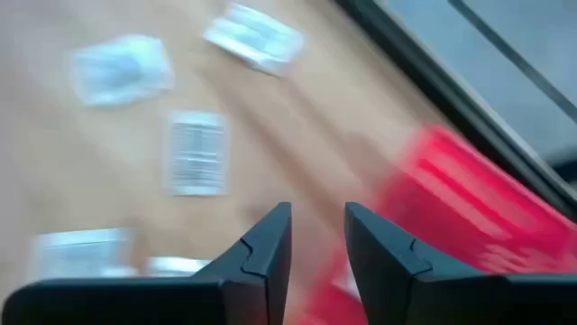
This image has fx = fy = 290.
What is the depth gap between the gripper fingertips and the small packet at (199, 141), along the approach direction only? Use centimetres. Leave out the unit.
11.1
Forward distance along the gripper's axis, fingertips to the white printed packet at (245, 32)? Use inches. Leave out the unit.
6.8
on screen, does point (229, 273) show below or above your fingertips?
below
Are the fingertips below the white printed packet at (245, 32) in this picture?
yes
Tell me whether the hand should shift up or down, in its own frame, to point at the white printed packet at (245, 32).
up
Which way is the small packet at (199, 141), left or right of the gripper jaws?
left
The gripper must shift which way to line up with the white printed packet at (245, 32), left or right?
left
